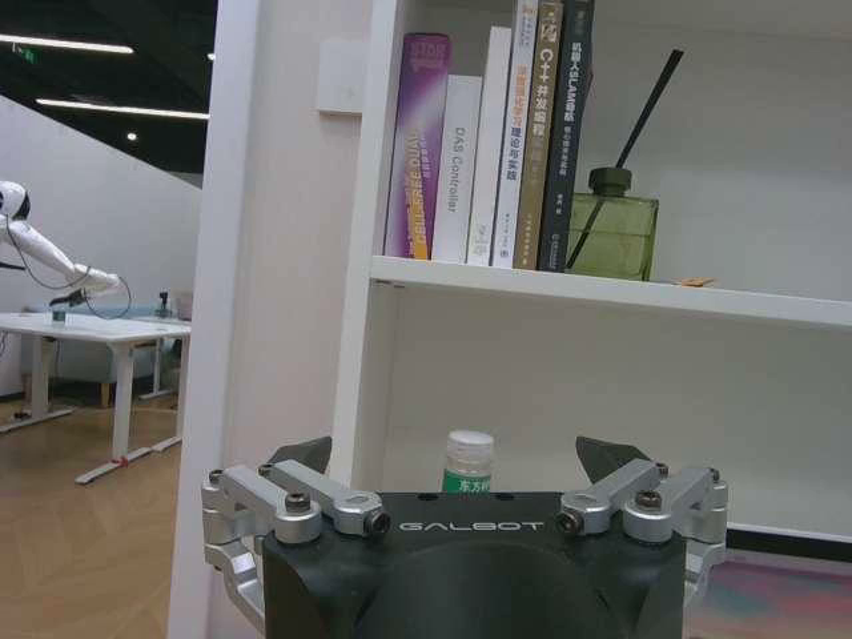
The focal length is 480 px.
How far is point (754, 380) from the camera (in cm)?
54.7
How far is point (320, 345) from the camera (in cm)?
58.5
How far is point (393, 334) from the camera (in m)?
0.543
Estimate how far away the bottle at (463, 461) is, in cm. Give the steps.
Actual size ≈ 3.6 cm
Edge pixels: (446, 460), (491, 464)
Apparent size = √((491 - 446)² + (464 - 460)²) = 45 px
Depth = focal length · actual size / apparent size = 480 · 3.6 / 45 = 38.4 cm
